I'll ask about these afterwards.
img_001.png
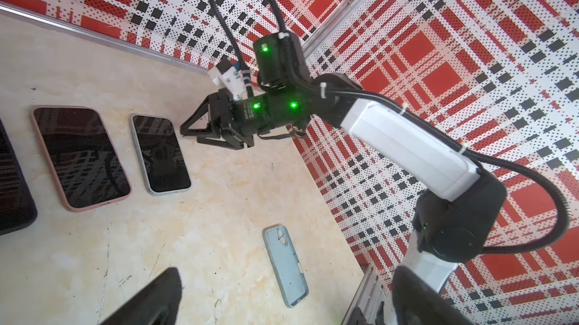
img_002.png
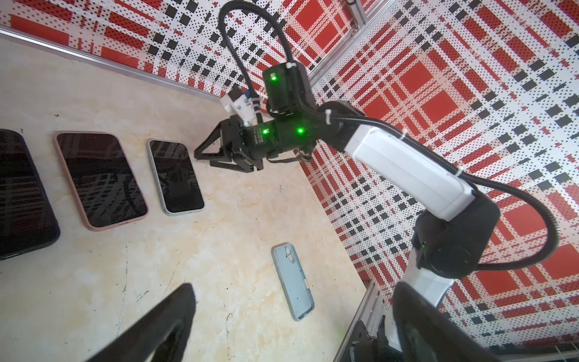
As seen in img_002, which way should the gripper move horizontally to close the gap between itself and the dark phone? left
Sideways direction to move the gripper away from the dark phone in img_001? right
